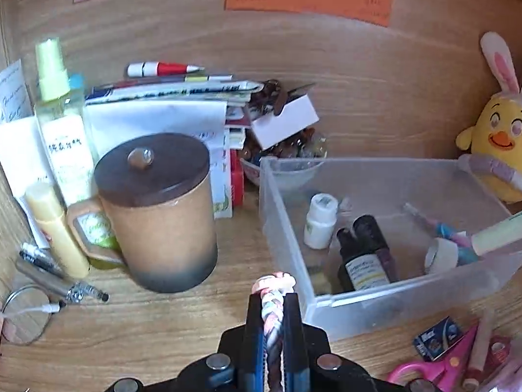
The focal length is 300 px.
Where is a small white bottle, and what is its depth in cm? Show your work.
Pixel: (322, 215)
Edge pixels: (313, 248), (328, 194)
Size in pixels = √((328 - 313)² + (248 - 194)²) = 56 px
Real size ≈ 5.4 cm
Depth = focal length × real size / size in pixels = 300 × 5.4 / 56 = 28.9 cm
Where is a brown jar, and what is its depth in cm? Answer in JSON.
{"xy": [154, 179], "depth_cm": 18.2}
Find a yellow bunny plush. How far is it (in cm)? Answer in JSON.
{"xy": [509, 142], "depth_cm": 33.2}
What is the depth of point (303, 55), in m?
0.325
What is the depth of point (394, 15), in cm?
29.8
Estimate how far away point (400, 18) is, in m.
0.301
